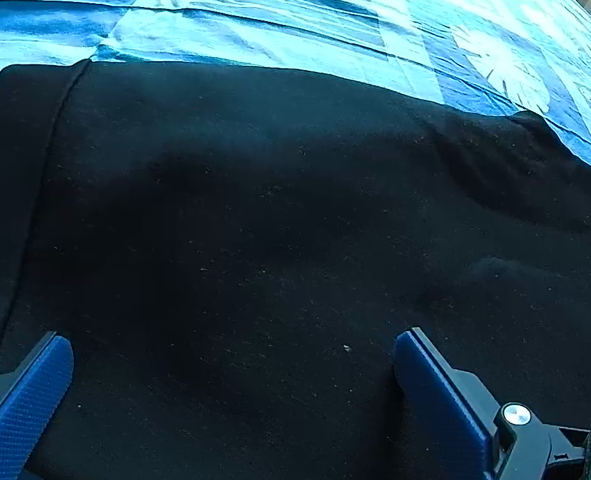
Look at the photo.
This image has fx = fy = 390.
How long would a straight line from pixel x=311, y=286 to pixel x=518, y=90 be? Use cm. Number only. 29.8
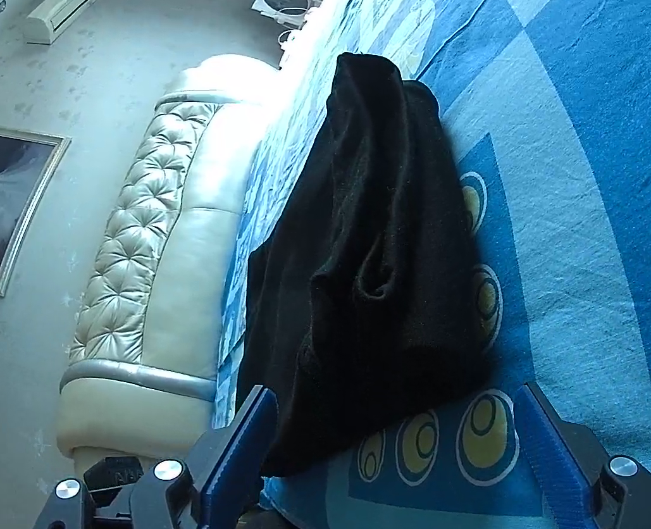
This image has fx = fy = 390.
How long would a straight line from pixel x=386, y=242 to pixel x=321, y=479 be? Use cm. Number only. 19.9
